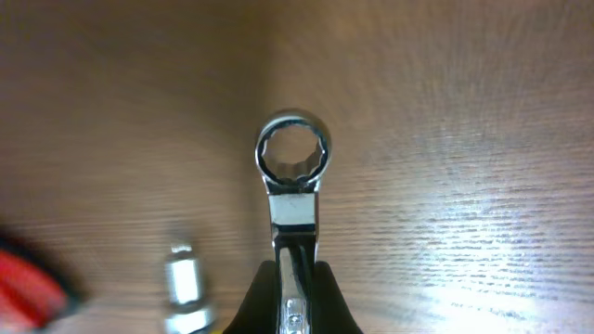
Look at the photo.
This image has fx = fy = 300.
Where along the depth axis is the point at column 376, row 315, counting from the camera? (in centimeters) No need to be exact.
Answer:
15 cm
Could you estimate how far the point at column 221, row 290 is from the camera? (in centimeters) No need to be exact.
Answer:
16 cm
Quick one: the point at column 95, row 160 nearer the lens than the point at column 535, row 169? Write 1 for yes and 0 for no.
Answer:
0
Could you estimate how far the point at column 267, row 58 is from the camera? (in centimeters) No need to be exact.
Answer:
11 cm
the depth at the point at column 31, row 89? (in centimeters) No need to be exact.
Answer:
13 cm
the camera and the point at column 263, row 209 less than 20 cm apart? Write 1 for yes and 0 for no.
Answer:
1
